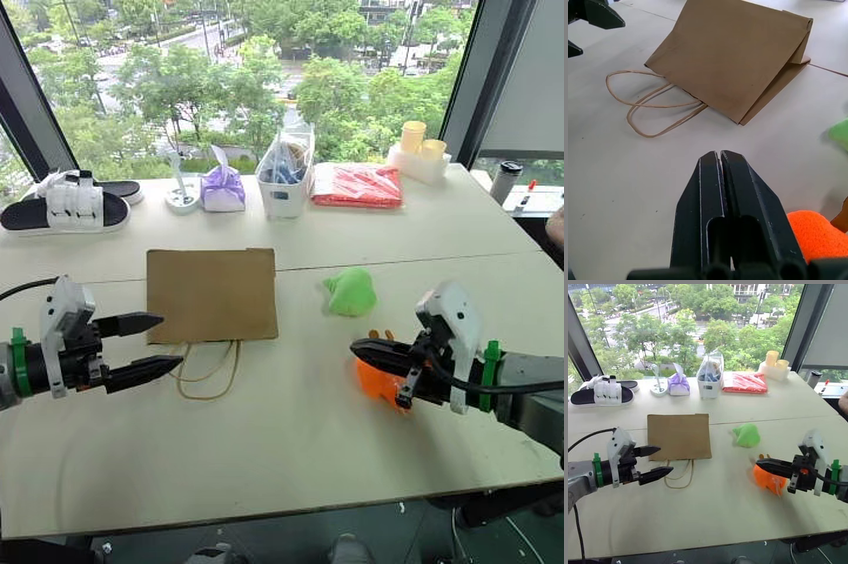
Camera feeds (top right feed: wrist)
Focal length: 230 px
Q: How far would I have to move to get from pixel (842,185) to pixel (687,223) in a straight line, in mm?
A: 206
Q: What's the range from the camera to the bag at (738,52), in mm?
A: 302
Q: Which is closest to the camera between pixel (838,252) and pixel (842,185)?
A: pixel (838,252)
